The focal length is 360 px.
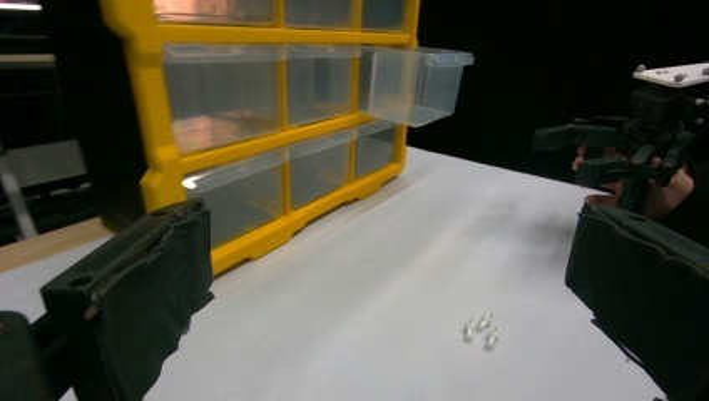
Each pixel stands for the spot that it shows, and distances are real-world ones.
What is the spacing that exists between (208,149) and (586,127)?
1.282ft

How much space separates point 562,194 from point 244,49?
0.51 meters

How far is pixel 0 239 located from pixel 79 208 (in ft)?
0.94

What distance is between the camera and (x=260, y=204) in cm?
37.1

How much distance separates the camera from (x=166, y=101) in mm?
259

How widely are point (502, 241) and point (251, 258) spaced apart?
28.6cm

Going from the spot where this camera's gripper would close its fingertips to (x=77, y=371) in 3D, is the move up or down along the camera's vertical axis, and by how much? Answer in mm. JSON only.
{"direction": "down", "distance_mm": 20}

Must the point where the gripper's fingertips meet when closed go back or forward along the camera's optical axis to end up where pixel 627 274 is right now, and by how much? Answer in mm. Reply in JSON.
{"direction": "back", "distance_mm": 41}

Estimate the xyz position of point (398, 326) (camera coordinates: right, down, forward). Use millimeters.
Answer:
(36, 104, 300)

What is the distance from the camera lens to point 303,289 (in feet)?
1.10

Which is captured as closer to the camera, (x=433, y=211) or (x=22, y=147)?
(x=433, y=211)

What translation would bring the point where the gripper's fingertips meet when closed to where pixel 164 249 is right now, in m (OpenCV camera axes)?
(-0.047, 0.002, -0.042)

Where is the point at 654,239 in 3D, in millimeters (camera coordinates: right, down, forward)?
(58, 8, 70)

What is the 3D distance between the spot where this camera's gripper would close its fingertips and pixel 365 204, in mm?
386

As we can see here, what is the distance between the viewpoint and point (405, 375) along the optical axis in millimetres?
258

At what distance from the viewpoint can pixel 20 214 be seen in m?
1.36

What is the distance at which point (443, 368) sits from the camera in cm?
26.4

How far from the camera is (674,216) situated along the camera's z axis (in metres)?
0.39

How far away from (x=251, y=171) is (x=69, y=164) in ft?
5.29

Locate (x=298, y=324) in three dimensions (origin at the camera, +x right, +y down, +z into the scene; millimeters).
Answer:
(-46, 101, 295)

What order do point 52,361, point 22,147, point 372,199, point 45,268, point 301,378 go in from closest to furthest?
point 52,361 → point 301,378 → point 45,268 → point 372,199 → point 22,147

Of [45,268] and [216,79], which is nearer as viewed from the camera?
[216,79]

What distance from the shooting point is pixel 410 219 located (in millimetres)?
467

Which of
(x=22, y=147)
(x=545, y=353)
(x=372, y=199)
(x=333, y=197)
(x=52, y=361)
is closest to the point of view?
(x=52, y=361)

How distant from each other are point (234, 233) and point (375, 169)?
257 millimetres

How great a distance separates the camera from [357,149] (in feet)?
1.59
